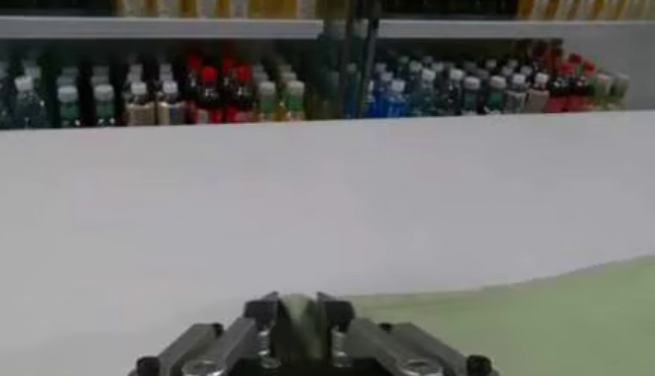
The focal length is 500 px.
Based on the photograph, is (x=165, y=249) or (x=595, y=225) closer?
(x=165, y=249)

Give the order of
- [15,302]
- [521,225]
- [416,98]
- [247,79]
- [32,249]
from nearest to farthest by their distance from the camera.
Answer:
[15,302] → [32,249] → [521,225] → [247,79] → [416,98]

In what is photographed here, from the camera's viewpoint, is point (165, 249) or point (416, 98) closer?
point (165, 249)

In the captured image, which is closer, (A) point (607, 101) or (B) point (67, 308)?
(B) point (67, 308)

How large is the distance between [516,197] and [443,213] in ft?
0.220

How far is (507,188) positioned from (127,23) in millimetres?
822

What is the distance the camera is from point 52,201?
0.926 ft

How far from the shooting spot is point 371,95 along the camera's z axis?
127.4 centimetres

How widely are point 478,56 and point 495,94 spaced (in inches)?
8.58

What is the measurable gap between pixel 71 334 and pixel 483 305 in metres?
0.199

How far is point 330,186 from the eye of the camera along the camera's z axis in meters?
0.344

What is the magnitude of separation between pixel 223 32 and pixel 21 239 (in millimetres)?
844

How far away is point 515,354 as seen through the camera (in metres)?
0.240

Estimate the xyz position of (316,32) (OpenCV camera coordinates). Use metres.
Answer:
(-0.026, -0.340, 1.100)

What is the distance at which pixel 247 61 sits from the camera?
4.139 ft

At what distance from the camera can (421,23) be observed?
3.836 ft

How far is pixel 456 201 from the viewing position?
1.149 ft

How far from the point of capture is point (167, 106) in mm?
1051

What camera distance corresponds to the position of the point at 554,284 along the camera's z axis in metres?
0.289

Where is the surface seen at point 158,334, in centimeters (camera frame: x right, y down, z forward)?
(-7.6, 6.5, 21.4)

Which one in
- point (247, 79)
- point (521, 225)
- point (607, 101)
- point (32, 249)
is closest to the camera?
point (32, 249)

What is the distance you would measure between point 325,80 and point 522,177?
31.83 inches

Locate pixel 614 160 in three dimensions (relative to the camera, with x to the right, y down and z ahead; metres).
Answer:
(0.237, -0.023, 0.446)
